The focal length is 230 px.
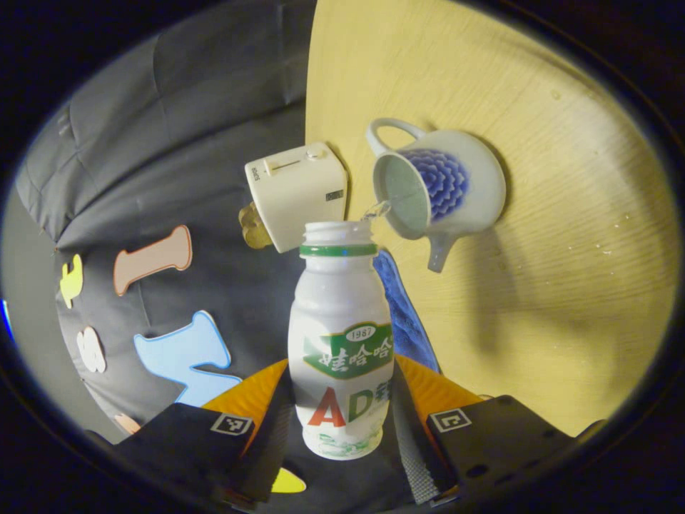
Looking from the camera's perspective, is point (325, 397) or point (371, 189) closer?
point (325, 397)

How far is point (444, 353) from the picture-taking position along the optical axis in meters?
0.285

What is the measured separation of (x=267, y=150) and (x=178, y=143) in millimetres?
317

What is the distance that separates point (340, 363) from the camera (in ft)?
0.301

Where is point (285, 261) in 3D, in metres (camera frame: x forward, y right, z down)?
(0.577, -0.147, 0.013)

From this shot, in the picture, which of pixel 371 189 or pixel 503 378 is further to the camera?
pixel 371 189

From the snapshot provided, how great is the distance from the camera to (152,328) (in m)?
0.440

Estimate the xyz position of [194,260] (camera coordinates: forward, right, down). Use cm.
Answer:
(53.8, -40.5, 1.0)

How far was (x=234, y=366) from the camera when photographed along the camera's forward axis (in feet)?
1.479

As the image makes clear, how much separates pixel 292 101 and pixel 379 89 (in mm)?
543

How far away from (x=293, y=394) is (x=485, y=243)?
17.5 cm

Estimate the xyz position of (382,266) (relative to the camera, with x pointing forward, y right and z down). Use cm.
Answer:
(38.9, 6.7, 1.8)

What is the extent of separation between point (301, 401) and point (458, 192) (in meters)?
0.148

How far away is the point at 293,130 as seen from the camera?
24.96 inches

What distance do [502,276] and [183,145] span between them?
0.854 metres

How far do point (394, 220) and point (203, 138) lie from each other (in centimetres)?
74.4

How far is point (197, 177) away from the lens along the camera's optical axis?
61.0 cm

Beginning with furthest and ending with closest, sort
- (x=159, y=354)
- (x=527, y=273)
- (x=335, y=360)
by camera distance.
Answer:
(x=159, y=354) > (x=527, y=273) > (x=335, y=360)

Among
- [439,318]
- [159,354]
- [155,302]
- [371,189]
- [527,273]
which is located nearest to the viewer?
[527,273]

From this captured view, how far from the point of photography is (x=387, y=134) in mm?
205

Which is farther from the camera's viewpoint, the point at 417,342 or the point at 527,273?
the point at 417,342

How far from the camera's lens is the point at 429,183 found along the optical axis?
0.094 meters

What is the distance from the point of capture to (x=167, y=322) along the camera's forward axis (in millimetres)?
457
